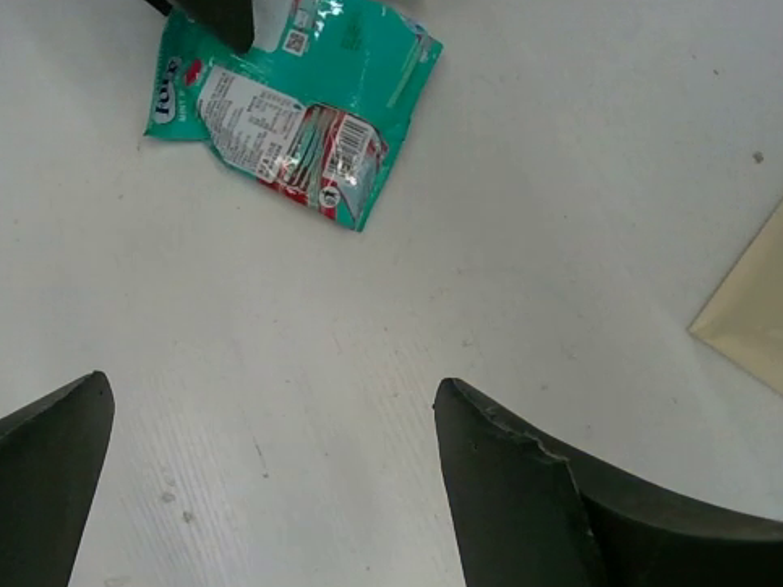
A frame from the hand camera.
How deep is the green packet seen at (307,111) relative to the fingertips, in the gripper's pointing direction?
Roughly 235 millimeters.
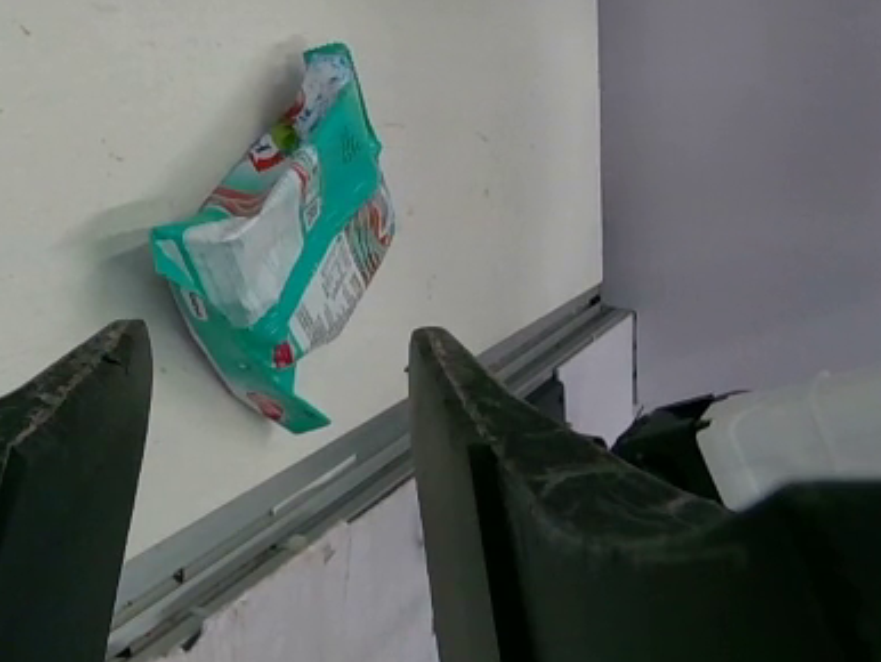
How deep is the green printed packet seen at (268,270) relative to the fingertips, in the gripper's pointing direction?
Roughly 136 millimeters.
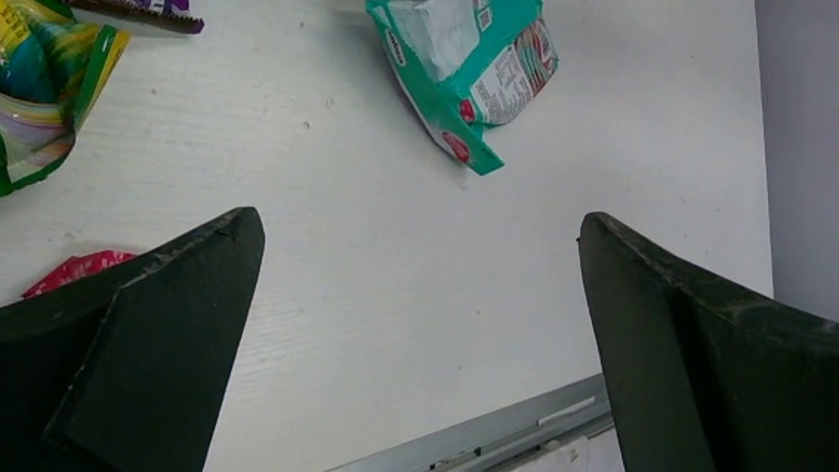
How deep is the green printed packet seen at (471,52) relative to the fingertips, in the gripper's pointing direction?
Roughly 203 millimeters.
